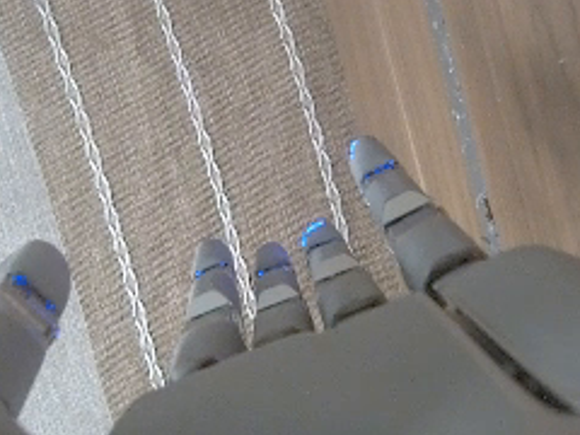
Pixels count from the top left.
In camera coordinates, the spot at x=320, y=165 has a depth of 51.2 centimeters.
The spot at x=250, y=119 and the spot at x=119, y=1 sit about 16.0 centimeters from each other.
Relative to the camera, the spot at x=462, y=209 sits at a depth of 30.3 centimeters.
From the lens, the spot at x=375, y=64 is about 39.6 centimeters away.
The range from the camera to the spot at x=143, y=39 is 49.7 centimeters.
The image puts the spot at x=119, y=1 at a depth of 49.5 centimeters.
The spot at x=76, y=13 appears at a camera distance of 49.3 centimeters.
